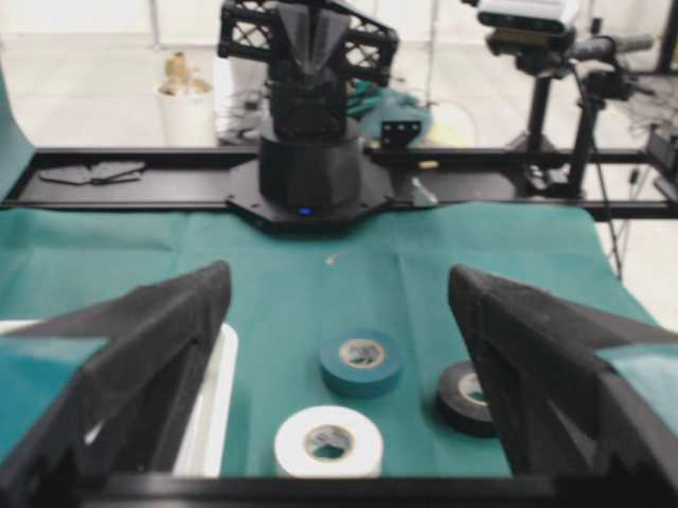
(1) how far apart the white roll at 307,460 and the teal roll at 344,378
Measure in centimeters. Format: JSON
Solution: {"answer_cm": 9}
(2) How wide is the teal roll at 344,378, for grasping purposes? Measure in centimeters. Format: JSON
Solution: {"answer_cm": 7}
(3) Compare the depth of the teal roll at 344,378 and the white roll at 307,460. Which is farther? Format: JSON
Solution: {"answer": "teal roll"}
